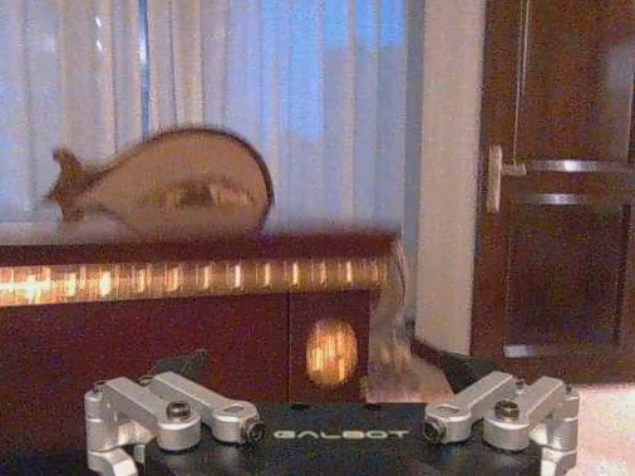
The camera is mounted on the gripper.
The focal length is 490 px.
(1) Let me know the depth of the surface at <516, 124>.
a: 1.13 m
b: 6.07 m
c: 1.98 m
d: 3.47 m
Solution: c
(2) Let me know the depth of the surface at <495, 131>.
a: 0.47 m
b: 1.98 m
c: 0.23 m
d: 0.97 m
Solution: b
(3) Let me know the depth of the surface at <614, 280>.
a: 2.11 m
b: 3.62 m
Solution: a
(4) Let me know the depth of the surface at <334, 372>.
a: 0.38 m
b: 0.57 m
Solution: a
(5) Let me know the depth of the surface at <172, 70>.
a: 5.35 m
b: 2.55 m
Solution: b
(6) Let me know the depth of the surface at <11, 205>.
a: 1.53 m
b: 3.61 m
c: 2.35 m
Solution: c
(7) Let me know the depth of the surface at <530, 259>.
a: 2.04 m
b: 0.99 m
Solution: a
(8) Measure the surface at <11, 205> to the surface at <516, 124>, straight line.
a: 1.64 m
b: 4.79 m
c: 2.34 m
d: 3.35 m
Solution: c
